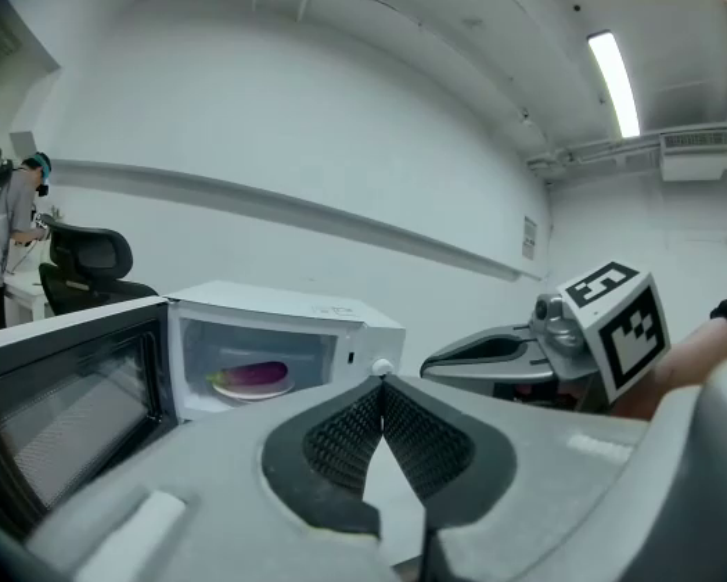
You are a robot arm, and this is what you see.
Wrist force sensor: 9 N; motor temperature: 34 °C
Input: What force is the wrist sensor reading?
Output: The wrist force sensor reads 9 N.
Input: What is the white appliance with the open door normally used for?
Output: It is normally used for heating or cooking food.
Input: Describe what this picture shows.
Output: A gripper points towards an open white microwave with an eggplant on a plate inside, while a second gripper with black-and-white markers is at the right and a person stands in the background at the left of a white room.
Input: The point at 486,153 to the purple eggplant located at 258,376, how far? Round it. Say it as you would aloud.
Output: Nine feet
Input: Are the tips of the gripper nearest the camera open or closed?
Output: The gripper is closed, with its tips touching.
